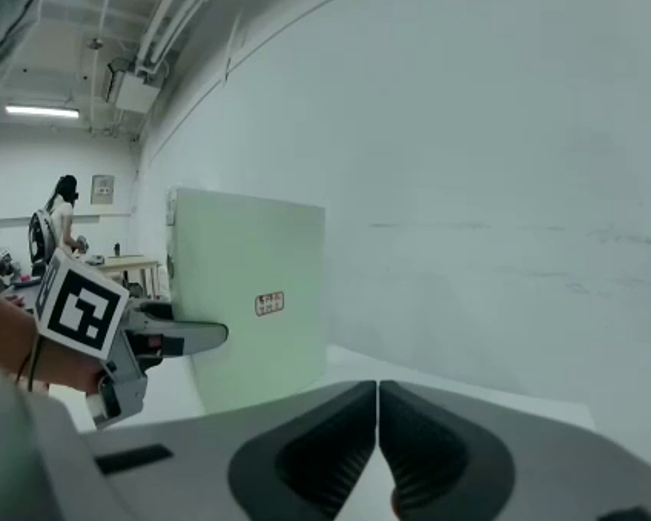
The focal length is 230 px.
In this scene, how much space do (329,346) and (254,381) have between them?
282 mm

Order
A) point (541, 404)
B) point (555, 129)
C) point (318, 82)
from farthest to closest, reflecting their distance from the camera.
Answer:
point (318, 82) → point (555, 129) → point (541, 404)

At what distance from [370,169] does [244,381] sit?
2.111 ft

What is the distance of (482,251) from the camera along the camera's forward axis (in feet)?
1.61

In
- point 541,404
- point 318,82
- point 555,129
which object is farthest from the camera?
point 318,82

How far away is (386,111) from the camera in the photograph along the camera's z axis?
2.095 feet

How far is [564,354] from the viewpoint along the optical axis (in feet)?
1.16

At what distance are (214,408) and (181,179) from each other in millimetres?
2162

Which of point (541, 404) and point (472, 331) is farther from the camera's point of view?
point (472, 331)

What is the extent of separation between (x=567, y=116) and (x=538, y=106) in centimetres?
7.6

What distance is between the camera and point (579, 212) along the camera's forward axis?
0.33 meters

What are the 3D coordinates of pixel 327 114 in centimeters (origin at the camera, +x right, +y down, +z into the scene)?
(-0.8, -53.9, 79.1)

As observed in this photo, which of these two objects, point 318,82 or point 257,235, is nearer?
point 257,235

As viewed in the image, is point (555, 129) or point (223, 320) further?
point (555, 129)

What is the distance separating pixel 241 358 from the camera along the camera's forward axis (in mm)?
315

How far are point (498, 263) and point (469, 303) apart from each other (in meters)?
0.13

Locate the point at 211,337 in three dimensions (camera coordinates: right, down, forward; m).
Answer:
(-0.136, 0.088, 0.260)

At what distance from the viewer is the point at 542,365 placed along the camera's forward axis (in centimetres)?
38.8

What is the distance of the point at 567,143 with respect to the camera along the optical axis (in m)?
0.33

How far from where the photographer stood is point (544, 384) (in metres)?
0.38

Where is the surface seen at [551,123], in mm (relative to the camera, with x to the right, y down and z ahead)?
(517, -340, 344)

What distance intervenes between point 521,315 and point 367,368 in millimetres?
397

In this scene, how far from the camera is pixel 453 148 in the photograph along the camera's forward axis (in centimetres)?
51.8
